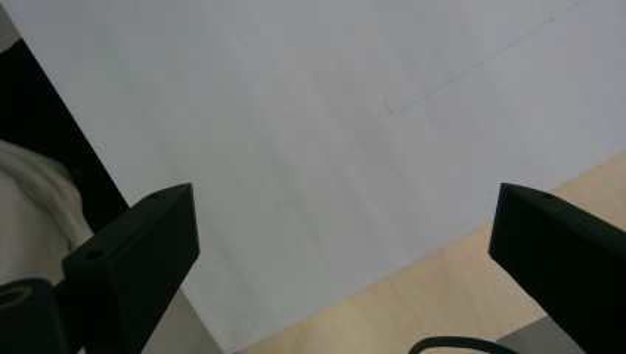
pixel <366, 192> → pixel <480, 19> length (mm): 190
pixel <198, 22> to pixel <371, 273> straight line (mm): 298
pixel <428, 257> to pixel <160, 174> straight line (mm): 287
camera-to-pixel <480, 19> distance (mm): 293
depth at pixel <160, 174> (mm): 324
